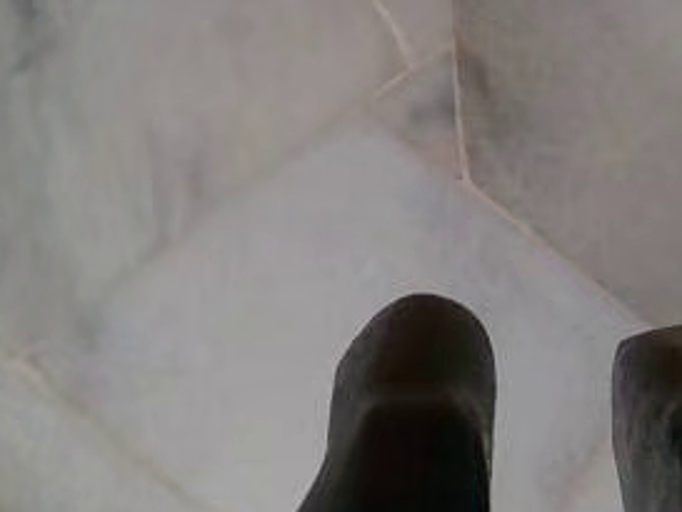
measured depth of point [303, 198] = 26.9 in
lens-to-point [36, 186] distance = 29.3 in
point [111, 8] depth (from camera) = 28.7 in
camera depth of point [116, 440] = 28.4 in
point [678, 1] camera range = 24.2 in
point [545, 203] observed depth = 25.0 in
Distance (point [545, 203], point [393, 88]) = 4.9 in
